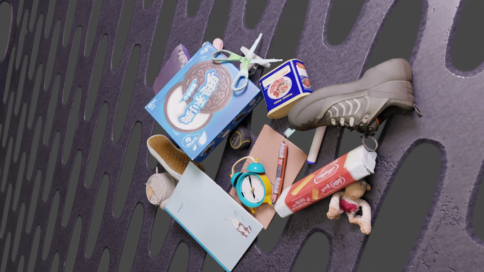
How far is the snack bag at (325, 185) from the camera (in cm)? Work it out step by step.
Opposite edges: (274, 206), (377, 154)
True size parallel to the image plane: about 23.0 cm
Size in pixels = sqrt((377 - 274)^2 + (206 - 154)^2) = 115 px
Focal length: about 350 px
Depth = focal length * true size / size in pixels = 350 * 23.0 / 115 = 70.0 cm
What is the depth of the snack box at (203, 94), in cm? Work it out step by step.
Opposite edges: (170, 137), (239, 68)
True size parallel to the image plane: about 24.3 cm
Size in pixels = sqrt((239 - 170)^2 + (137 - 68)^2) = 98 px
Depth = focal length * true size / size in pixels = 350 * 24.3 / 98 = 86.8 cm
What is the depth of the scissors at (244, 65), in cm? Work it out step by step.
Opposite edges: (234, 91), (279, 59)
True size parallel to the image plane: about 13.3 cm
Size in pixels = sqrt((279 - 234)^2 + (91 - 59)^2) = 55 px
Depth = focal length * true size / size in pixels = 350 * 13.3 / 55 = 84.6 cm
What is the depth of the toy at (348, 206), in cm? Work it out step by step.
Opposite edges: (363, 179), (363, 233)
True size parallel to the image plane: about 10.3 cm
Size in pixels = 233 - 179 = 54 px
Depth = focal length * true size / size in pixels = 350 * 10.3 / 54 = 66.8 cm
